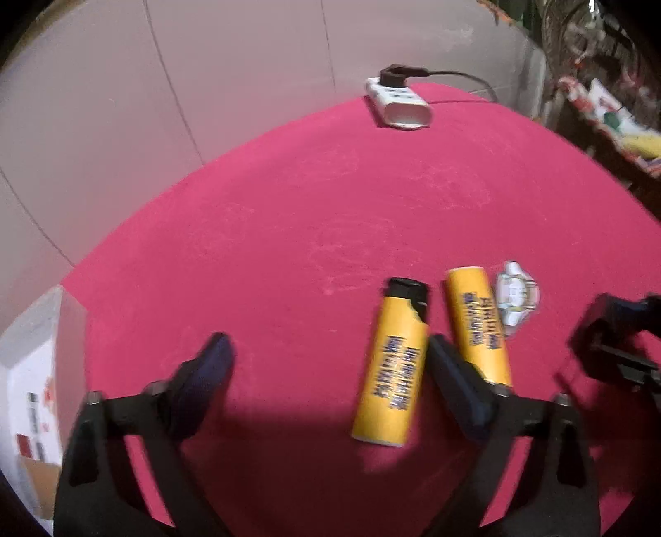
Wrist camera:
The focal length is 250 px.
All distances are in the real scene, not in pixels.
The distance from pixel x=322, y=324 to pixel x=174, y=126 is 22.8 cm.
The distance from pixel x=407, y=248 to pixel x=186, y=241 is 15.5 cm.
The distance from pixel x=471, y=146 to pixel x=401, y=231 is 15.4 cm.
